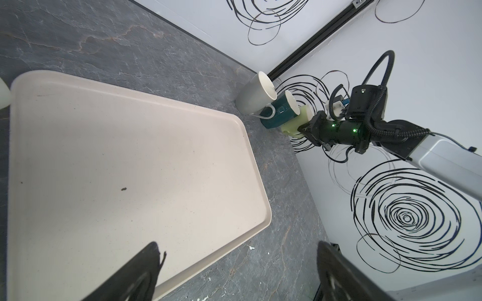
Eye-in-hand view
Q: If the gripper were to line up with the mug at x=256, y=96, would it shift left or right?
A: right
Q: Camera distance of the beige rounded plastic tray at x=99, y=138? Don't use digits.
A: nine inches
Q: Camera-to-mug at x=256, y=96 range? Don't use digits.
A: seventeen inches
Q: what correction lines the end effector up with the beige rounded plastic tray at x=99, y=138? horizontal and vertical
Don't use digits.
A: seven inches to the left and zero inches up
